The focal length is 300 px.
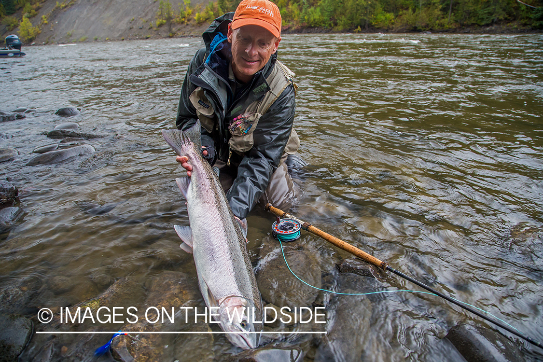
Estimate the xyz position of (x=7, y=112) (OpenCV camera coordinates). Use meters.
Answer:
(-7.16, -1.86, 8.21)

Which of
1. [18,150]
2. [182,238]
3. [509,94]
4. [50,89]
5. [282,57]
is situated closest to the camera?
[182,238]

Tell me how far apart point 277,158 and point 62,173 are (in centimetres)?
356

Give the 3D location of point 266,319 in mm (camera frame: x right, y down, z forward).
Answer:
(-41, 1070, 2340)

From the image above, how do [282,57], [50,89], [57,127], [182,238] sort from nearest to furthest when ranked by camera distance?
[182,238] < [57,127] < [50,89] < [282,57]

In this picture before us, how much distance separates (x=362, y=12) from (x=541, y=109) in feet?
187

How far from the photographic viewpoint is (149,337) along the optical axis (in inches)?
86.3

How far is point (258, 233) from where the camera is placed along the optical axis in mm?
3414

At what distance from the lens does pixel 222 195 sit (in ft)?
8.95

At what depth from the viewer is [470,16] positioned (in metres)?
41.0

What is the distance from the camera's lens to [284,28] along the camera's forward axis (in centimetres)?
6569

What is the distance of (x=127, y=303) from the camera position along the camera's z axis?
2.47m

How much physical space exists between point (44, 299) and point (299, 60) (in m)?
15.9

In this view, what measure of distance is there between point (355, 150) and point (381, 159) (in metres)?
0.52

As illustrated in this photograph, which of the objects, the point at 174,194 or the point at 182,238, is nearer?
the point at 182,238

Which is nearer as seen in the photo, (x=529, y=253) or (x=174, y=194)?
(x=529, y=253)

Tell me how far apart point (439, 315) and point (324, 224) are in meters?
1.49

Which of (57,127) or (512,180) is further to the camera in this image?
(57,127)

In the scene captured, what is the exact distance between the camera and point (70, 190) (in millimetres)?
4238

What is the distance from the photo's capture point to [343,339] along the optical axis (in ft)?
7.30

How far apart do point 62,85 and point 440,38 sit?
2977cm

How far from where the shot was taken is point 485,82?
966 cm

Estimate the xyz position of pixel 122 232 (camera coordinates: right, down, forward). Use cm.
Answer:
(-165, 58, 336)
